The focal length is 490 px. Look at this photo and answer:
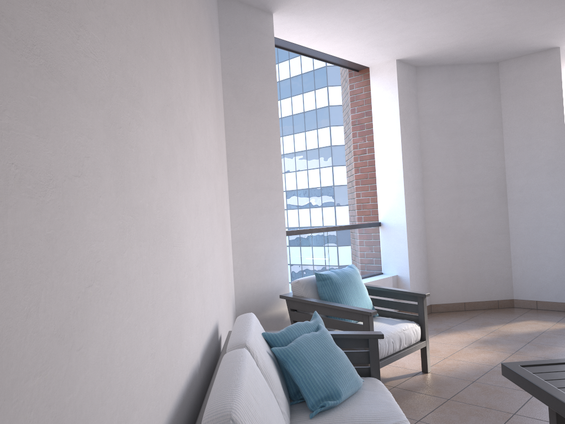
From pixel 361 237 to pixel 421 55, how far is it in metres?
2.10

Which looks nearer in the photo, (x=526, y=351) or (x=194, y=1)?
(x=194, y=1)

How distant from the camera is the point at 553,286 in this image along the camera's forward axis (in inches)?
215

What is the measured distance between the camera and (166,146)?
145 centimetres

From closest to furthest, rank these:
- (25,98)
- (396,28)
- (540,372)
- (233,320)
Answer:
(25,98) < (540,372) < (233,320) < (396,28)

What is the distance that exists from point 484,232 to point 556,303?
3.53ft

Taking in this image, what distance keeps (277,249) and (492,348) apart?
206 centimetres

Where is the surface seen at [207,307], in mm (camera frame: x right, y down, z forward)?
(-323, 410, 2098)

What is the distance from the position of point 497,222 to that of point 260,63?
11.7 ft

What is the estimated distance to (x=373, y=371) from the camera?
2535 millimetres

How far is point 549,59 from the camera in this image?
5419 millimetres

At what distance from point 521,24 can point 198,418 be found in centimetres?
466

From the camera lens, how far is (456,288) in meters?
5.75

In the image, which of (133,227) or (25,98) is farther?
(133,227)

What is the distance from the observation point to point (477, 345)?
14.1 ft

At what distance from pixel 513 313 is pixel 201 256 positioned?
4601 mm

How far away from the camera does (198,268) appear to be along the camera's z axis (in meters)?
1.92

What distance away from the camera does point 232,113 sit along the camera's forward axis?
3.65 m

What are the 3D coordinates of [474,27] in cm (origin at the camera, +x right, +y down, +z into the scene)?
(181, -173, 460)

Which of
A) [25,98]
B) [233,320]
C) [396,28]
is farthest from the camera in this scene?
[396,28]

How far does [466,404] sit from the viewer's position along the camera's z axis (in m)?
3.04

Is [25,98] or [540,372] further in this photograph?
[540,372]

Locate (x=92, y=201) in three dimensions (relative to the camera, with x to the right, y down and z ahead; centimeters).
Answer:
(-31, -2, 81)
